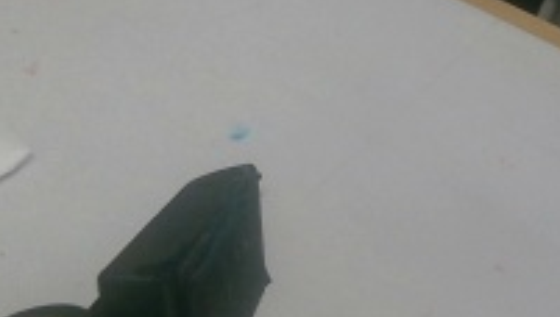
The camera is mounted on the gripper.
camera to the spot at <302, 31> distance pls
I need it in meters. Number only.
0.374
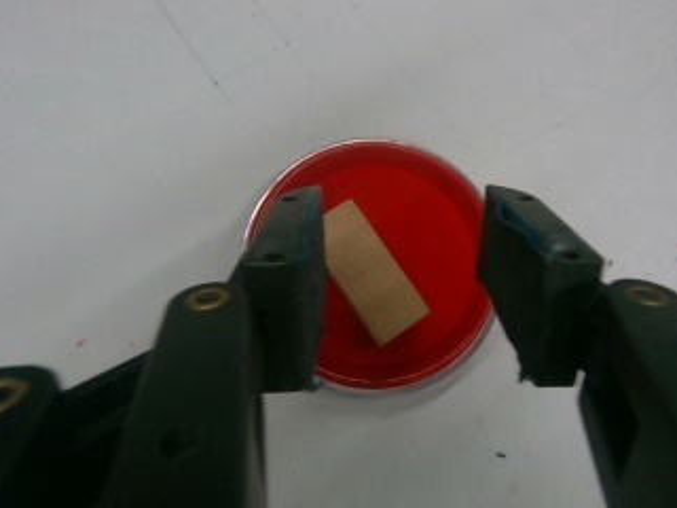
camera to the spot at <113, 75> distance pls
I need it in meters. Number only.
0.172
